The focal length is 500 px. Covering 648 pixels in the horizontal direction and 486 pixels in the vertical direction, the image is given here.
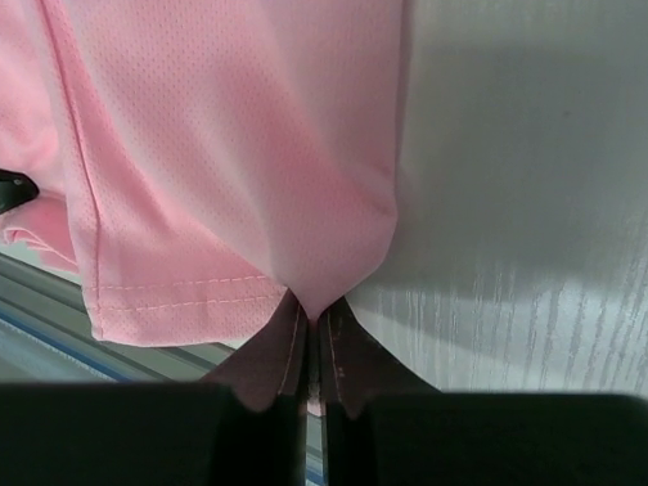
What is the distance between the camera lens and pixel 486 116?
10.0cm

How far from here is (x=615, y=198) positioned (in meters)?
0.097

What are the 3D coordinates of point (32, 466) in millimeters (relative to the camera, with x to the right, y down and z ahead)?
(-18, 14, 30)

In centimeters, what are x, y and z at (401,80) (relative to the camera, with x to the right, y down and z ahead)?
(1.6, -3.4, 10.4)

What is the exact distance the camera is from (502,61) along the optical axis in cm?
9.3

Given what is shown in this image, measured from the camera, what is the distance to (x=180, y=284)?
15.9cm

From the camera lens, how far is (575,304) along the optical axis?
0.114m

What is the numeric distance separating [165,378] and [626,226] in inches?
8.77

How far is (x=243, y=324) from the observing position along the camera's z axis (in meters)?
0.157

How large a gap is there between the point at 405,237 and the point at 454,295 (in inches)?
0.79

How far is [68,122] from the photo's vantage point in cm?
15.0

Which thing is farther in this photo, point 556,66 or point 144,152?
point 144,152

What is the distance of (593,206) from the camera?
10.0cm

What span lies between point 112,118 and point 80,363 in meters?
0.220

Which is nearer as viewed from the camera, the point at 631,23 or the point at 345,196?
the point at 631,23

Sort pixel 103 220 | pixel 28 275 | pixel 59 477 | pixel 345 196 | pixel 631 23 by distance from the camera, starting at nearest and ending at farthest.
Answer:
pixel 59 477 < pixel 631 23 < pixel 345 196 < pixel 103 220 < pixel 28 275

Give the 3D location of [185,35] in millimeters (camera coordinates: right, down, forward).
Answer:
(-33, -50, 119)

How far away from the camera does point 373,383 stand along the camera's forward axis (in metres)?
0.077

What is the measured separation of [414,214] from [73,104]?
0.107m

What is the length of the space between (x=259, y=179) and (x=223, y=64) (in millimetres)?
29

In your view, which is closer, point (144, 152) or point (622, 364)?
point (622, 364)

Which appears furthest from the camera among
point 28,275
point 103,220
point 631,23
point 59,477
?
point 28,275
